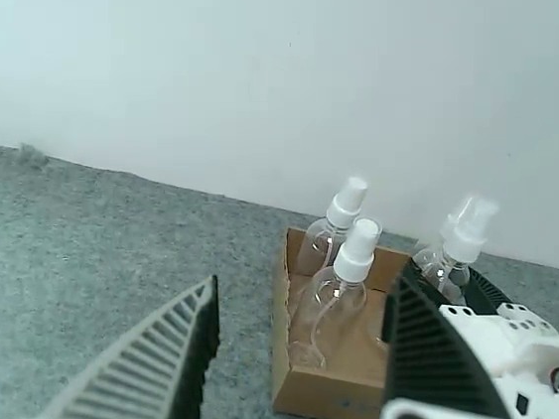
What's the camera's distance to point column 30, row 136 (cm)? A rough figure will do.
49 cm.
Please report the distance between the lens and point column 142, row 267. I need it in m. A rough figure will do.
0.40 m.
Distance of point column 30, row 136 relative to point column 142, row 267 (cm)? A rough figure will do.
22 cm.
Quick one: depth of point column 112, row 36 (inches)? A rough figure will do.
17 in.
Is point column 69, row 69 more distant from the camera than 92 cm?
No.
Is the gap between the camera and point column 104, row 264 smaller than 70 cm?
Yes.
